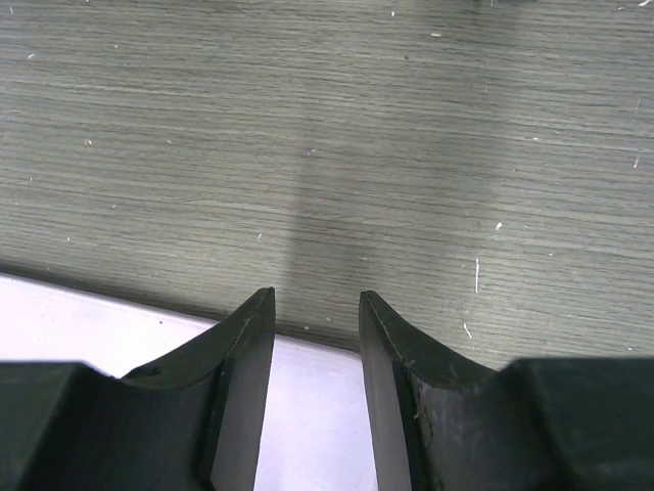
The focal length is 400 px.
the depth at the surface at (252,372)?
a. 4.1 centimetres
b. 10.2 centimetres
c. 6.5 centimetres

b.

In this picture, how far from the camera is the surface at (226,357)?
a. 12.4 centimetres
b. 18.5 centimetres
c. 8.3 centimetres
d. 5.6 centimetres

c.

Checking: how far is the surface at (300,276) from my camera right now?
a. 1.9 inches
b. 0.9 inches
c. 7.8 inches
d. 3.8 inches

c.

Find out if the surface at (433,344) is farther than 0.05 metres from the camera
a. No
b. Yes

b.

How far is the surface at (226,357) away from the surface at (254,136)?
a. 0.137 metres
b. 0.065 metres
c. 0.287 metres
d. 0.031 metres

a.

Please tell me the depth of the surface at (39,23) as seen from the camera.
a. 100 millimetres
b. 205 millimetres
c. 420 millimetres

b.

